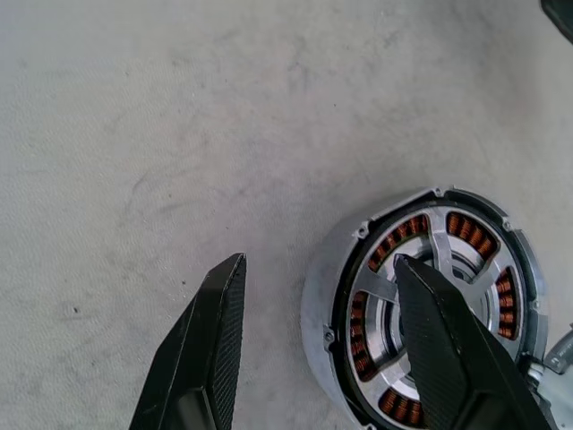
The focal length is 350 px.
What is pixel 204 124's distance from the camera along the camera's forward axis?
0.385 feet

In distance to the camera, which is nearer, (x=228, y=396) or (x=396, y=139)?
(x=228, y=396)

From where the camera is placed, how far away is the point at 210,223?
0.373 feet

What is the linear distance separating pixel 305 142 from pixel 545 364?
0.106m

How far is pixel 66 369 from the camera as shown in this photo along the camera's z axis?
96 millimetres

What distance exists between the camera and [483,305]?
11.6cm

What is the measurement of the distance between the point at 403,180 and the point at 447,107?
4.1cm

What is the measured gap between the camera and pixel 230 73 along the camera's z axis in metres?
0.122

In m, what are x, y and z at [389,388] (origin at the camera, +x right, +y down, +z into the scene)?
(0.032, 0.052, 0.104)

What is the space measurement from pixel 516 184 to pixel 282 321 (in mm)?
118

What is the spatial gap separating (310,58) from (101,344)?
0.118 metres

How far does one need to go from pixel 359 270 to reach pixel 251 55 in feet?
0.272

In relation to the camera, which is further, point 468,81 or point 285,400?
point 468,81

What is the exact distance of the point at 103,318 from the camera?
10.0 centimetres

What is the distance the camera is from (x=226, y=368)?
0.249 ft

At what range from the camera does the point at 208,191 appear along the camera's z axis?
0.115m

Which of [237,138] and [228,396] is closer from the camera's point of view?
[228,396]

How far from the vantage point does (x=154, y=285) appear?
0.106 metres

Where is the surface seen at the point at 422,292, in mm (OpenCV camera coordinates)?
(34, 19, 85)

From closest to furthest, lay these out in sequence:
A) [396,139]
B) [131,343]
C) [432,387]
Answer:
[432,387]
[131,343]
[396,139]

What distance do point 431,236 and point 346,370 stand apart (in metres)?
0.049

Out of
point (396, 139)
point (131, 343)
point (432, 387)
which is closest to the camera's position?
point (432, 387)

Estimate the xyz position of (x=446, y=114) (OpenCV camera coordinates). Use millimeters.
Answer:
(68, -42, 148)
